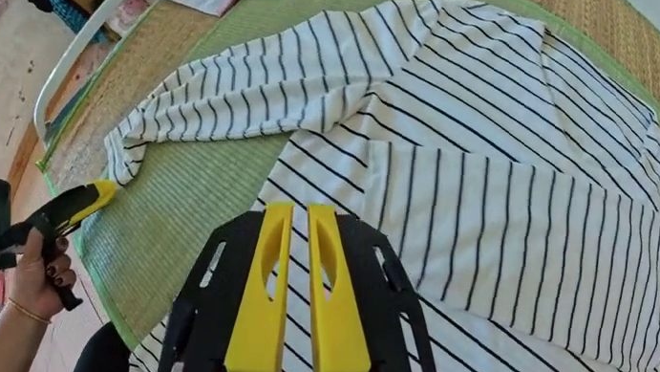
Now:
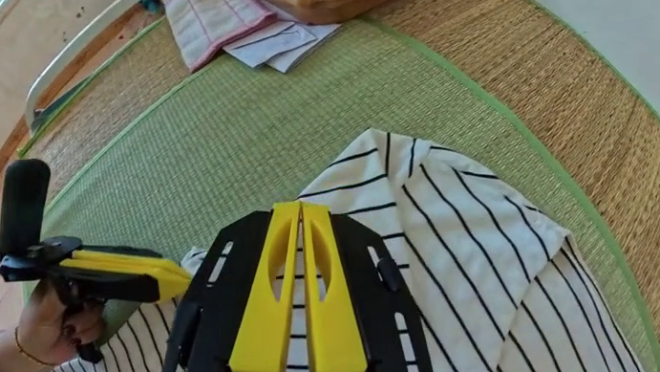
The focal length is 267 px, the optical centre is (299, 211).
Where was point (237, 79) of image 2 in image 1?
[268, 5]
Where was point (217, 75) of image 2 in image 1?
[246, 9]
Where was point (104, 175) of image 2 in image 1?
[165, 116]
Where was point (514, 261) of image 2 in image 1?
[516, 43]
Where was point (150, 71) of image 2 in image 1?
[171, 34]
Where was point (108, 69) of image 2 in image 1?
[117, 56]
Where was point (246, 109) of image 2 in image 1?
[289, 18]
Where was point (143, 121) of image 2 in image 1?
[190, 62]
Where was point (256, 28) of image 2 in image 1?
out of view
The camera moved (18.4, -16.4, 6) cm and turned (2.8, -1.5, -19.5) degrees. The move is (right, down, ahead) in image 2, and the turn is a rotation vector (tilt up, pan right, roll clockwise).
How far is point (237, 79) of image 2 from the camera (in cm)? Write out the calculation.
Same point in image 1: (268, 5)
Lens distortion: too large to triangulate
Depth ≈ 39.0 cm
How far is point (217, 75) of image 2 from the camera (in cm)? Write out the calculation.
Same point in image 1: (246, 9)
Lens distortion: too large to triangulate
Depth ≈ 40.6 cm
